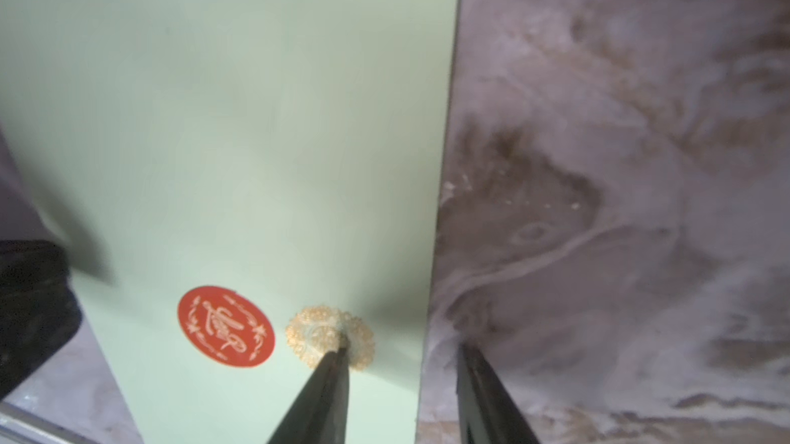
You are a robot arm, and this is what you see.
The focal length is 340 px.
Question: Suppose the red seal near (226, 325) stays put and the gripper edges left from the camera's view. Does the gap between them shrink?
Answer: Yes.

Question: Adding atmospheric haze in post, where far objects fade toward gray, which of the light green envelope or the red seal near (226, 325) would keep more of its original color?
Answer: The light green envelope.

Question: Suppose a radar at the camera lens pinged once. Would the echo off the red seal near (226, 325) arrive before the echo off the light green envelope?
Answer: No.

